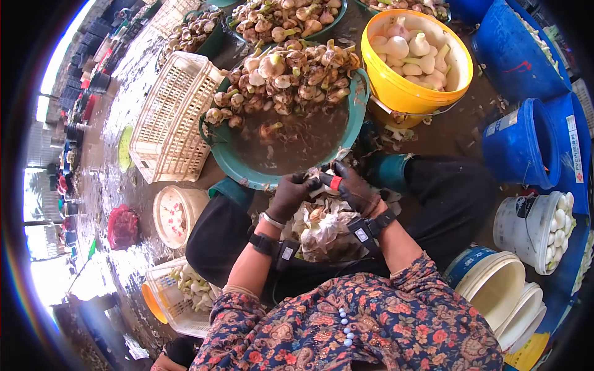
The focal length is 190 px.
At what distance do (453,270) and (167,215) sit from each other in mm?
1157

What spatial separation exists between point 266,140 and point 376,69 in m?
0.438

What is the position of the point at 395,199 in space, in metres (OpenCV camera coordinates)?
(0.296, 0.043, 0.645)

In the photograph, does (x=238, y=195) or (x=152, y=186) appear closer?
(x=238, y=195)

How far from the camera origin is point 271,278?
1.215ft

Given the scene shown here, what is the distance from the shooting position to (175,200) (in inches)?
28.69

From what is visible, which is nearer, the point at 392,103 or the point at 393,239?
the point at 393,239

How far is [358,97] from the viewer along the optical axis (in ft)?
1.737

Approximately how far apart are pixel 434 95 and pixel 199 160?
918 millimetres

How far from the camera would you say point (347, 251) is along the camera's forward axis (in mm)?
577

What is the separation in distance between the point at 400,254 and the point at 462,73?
515mm

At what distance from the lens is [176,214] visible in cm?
74.8

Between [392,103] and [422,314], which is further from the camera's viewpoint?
[392,103]

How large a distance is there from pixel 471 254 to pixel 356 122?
1.864 ft

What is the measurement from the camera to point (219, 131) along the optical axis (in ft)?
2.073

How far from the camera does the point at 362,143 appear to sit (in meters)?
0.651

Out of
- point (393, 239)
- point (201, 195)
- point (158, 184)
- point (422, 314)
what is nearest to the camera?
point (422, 314)

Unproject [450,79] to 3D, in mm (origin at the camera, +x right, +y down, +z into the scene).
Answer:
(424, -333, 401)

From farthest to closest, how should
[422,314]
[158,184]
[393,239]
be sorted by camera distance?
[158,184] → [393,239] → [422,314]

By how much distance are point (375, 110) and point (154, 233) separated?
1.476 metres

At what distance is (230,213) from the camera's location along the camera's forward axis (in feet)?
1.571

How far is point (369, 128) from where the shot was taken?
24.43 inches

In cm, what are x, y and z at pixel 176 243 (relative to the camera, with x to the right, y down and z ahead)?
(-58.7, 24.1, 64.3)
